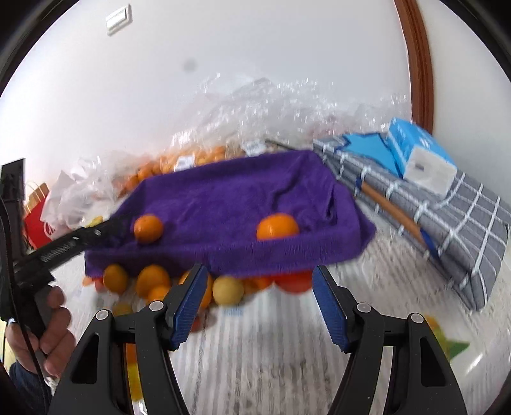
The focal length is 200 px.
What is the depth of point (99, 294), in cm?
18.0
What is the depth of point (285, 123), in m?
0.396
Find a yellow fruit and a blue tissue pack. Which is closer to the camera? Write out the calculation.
Yellow fruit: at (228, 290), depth: about 15.2 cm
Blue tissue pack: at (418, 159), depth: about 19.0 cm
Compare the depths: 15.2 < 19.0
Answer: yellow fruit
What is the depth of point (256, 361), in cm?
11.8
